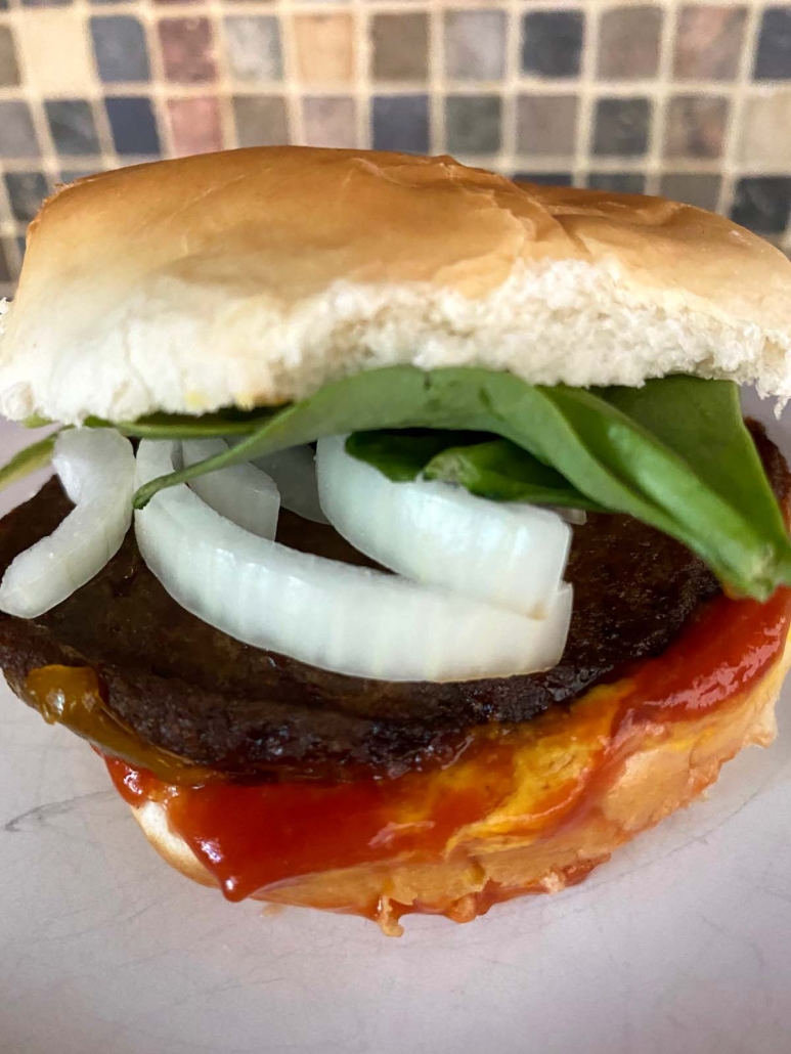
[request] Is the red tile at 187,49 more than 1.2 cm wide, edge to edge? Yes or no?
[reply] Yes.
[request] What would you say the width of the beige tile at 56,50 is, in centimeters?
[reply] 2.4 cm.
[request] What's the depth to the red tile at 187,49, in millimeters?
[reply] 439 mm.
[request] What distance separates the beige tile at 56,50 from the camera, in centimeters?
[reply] 44.5 cm.
